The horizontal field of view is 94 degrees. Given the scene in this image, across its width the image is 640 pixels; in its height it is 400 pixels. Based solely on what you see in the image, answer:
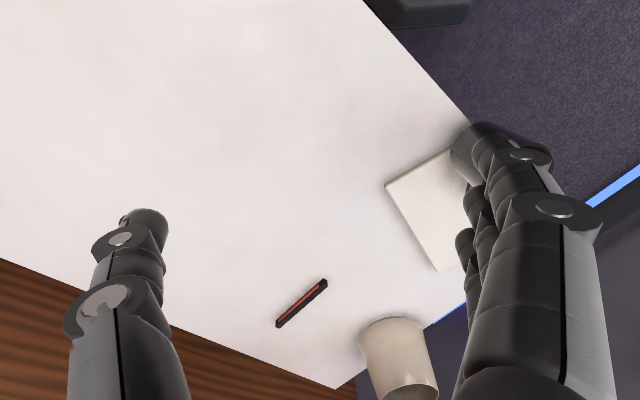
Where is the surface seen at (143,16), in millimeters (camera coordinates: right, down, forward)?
(-211, -219, 358)

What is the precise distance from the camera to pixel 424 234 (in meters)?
0.543

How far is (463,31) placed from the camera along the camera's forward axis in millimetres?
1087

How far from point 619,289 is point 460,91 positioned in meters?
1.138

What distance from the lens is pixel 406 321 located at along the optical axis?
0.666 m

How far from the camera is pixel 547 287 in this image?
50mm

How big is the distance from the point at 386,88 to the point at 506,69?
40.90 inches

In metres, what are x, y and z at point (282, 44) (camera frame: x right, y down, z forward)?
(-0.048, -0.199, 0.384)

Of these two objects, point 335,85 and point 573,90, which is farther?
point 573,90

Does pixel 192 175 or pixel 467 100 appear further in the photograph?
pixel 467 100

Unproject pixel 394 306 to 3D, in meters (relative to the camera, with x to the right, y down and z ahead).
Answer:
(0.165, 0.235, 0.661)

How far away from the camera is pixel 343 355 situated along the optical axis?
0.741m

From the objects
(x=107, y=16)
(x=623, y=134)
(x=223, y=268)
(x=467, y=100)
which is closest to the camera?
(x=107, y=16)

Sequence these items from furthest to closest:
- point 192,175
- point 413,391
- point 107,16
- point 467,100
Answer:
point 467,100
point 413,391
point 192,175
point 107,16

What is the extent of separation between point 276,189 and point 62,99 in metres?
0.309

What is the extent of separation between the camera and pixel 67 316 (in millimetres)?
80

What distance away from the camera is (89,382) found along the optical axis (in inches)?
2.50

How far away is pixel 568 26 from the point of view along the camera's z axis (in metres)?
1.104

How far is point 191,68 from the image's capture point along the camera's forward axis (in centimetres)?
39.0

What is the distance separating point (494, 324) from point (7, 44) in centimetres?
55.3

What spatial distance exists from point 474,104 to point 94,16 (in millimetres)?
1267

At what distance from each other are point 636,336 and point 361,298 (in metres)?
1.364
